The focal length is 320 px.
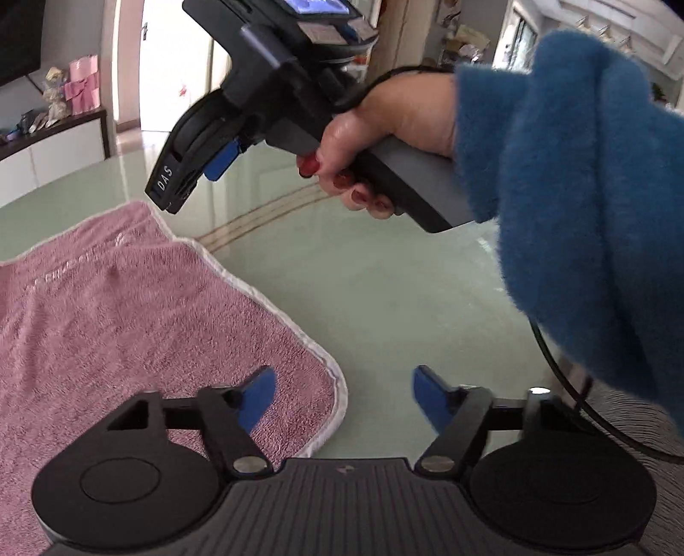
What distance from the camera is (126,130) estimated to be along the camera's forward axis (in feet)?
6.599

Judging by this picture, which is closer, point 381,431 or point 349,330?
point 381,431

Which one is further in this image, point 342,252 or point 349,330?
point 342,252

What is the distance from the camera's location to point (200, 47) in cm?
153.4

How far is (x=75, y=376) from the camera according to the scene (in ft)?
0.432

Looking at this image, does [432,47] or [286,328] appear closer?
[286,328]

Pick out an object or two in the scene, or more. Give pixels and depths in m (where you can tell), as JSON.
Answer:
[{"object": "black cable", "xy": [585, 408]}, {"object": "pink towel", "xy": [128, 321], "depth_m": 0.168}, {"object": "green glass table", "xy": [384, 278]}]

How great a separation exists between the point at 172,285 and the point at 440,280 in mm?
202

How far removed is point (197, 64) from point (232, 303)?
2.327 m

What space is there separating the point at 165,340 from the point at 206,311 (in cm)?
3.3

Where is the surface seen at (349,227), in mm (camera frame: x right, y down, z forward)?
(4, -59, 289)

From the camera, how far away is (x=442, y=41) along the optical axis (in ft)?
8.472

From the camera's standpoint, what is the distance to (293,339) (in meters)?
0.185

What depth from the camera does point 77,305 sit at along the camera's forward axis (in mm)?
165

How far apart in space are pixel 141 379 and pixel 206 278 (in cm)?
8.8

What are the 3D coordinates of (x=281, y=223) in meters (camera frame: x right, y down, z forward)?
(-0.057, -0.062, 0.278)

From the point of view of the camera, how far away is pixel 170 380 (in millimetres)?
149

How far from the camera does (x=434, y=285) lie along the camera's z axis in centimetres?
24.5
